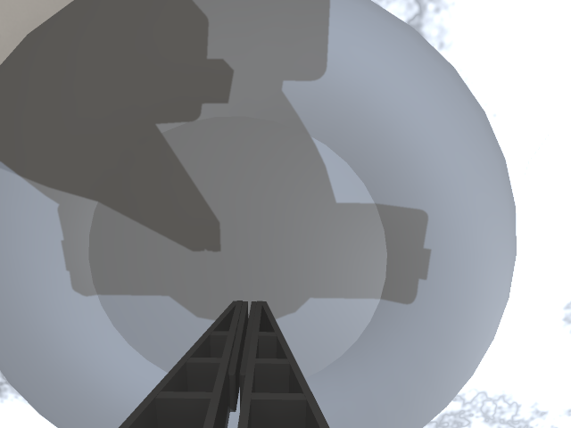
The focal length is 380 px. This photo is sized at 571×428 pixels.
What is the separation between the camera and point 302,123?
5.27 inches

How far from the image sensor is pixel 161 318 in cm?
15.7

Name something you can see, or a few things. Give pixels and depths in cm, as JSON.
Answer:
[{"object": "plate", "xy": [246, 201], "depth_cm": 14.3}]

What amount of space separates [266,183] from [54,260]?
86 millimetres

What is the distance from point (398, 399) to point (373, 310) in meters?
0.04

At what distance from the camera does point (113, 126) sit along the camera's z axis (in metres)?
0.13

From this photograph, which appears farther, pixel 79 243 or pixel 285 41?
pixel 79 243

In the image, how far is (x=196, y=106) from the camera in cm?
13.1

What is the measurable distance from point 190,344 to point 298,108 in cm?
10.7

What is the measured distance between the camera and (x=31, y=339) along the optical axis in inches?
5.91

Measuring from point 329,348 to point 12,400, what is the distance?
14.7 cm

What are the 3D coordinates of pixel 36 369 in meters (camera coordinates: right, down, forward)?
(-0.101, 0.063, 0.153)

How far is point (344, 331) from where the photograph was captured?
0.523 feet

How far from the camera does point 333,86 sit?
0.12m

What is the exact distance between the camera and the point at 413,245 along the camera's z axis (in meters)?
0.14

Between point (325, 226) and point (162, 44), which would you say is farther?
point (325, 226)

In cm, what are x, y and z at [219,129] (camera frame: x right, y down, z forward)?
(-2.3, -3.0, 13.5)
